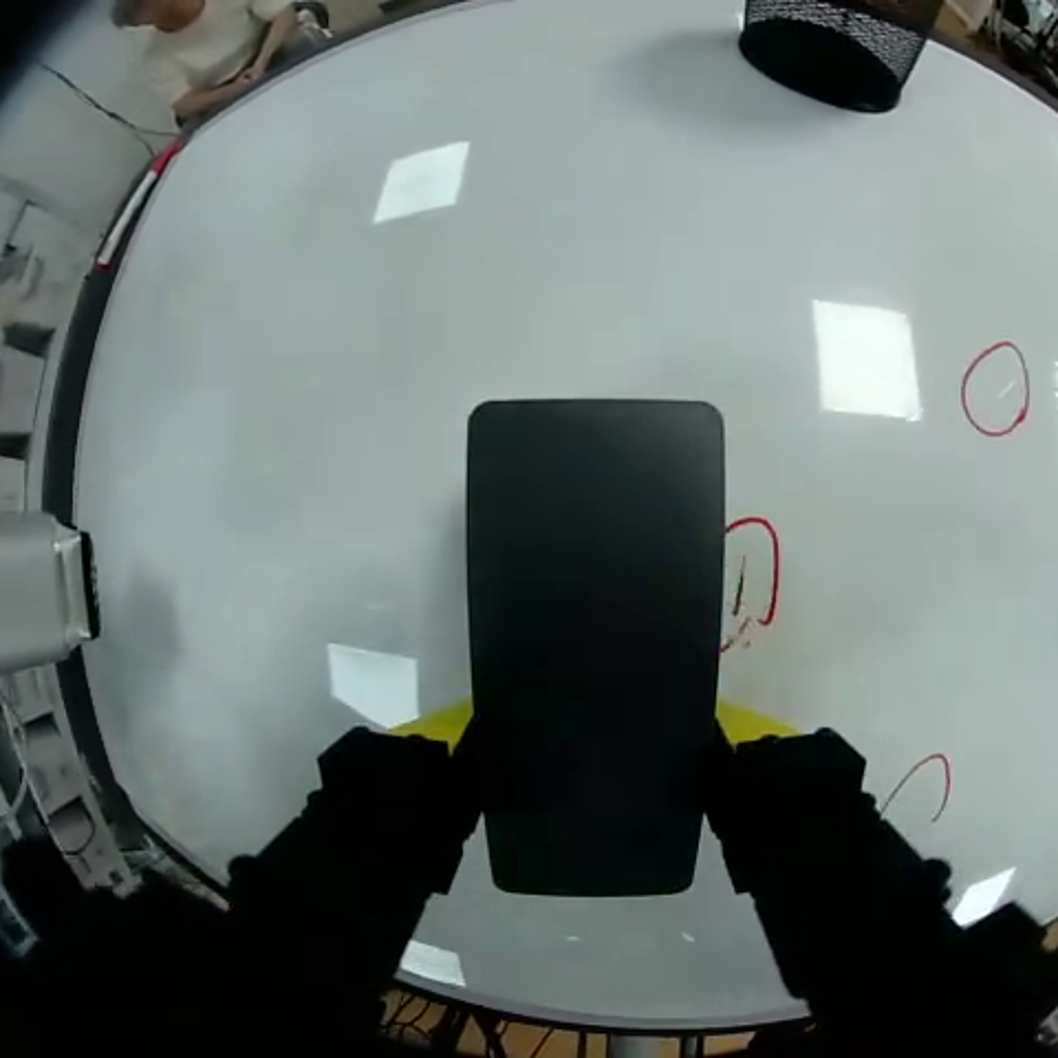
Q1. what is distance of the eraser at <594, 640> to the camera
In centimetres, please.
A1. 8.5 cm

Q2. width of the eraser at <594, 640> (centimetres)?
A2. 4.8 cm

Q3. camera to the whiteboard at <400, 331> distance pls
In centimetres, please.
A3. 13.9 cm

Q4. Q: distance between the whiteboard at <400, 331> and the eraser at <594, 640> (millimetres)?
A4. 122 mm

